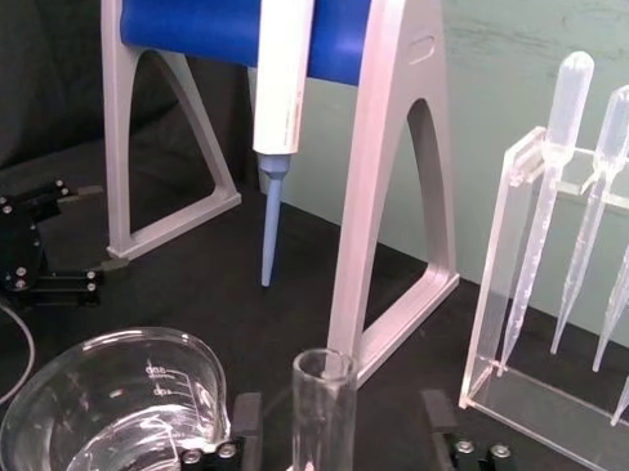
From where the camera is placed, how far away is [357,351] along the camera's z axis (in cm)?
36.5

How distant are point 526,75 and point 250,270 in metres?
0.439

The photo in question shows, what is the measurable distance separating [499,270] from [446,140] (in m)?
0.111

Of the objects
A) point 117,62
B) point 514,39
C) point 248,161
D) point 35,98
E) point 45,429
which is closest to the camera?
point 45,429

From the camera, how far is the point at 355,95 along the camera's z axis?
0.869 metres

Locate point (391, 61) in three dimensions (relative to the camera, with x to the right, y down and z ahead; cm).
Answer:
(4.1, -9.4, 27.5)

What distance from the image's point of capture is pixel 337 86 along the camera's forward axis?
887 millimetres

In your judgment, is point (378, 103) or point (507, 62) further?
point (507, 62)

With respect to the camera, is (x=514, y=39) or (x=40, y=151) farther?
(x=40, y=151)

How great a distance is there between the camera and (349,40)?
29.7cm

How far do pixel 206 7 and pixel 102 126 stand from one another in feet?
1.717

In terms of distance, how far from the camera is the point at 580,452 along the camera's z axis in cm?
31.3

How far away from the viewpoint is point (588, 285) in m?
0.752

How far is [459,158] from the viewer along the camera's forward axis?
31.23 inches

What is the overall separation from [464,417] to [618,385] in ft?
0.363

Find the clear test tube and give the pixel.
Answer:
(325, 384)

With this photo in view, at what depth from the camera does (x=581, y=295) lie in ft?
2.495

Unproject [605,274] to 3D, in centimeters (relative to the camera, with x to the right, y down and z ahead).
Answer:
(41.5, 5.6, 72.8)
